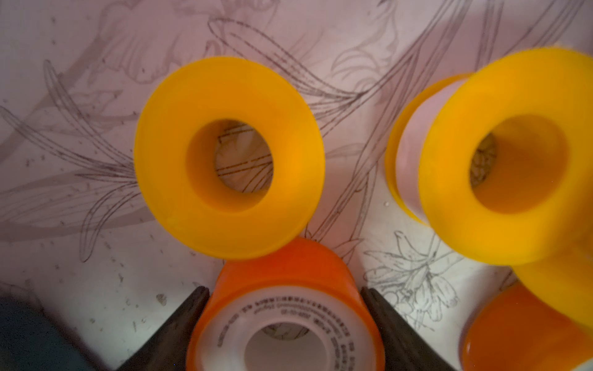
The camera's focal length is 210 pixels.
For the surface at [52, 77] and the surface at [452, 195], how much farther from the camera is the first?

0.023 m

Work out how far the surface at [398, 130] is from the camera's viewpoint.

0.078 m

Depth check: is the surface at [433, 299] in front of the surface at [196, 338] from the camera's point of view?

No

